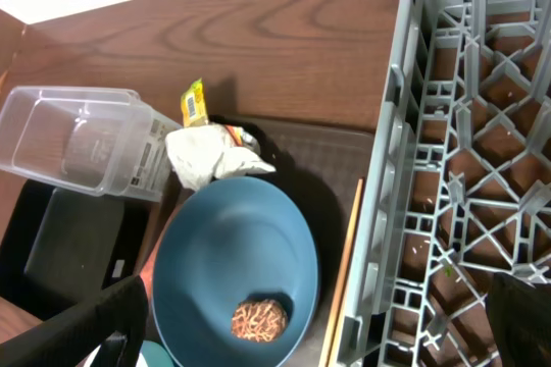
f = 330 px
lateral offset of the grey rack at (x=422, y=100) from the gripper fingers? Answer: 101 millimeters to the right.
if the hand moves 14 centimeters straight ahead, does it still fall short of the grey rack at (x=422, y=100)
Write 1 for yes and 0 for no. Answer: 1
